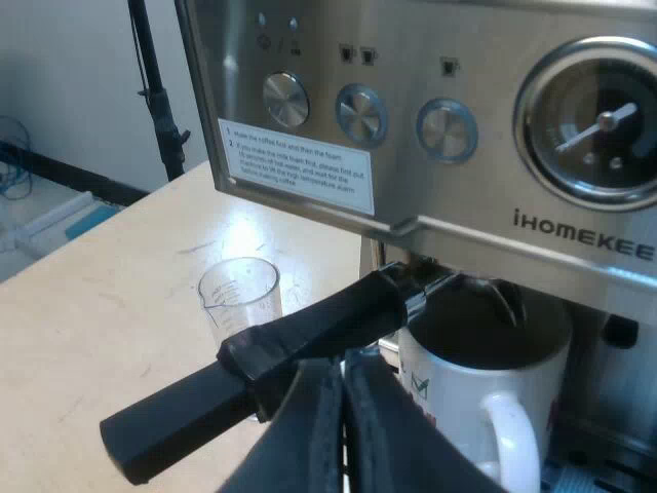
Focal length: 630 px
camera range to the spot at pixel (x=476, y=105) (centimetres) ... 18
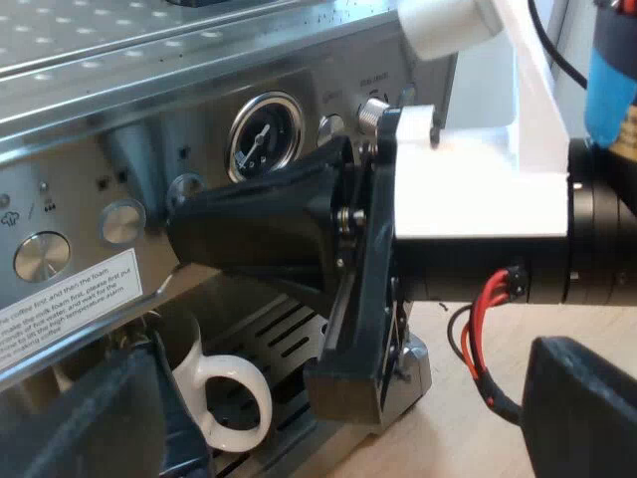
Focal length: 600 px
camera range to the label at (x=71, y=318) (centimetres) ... 23
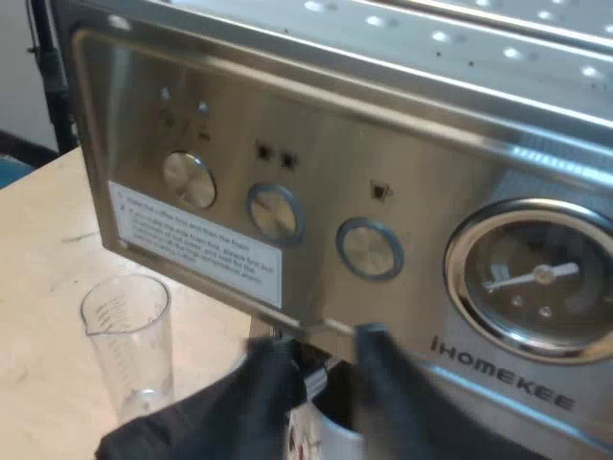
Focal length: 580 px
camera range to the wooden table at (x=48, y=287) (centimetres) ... 52
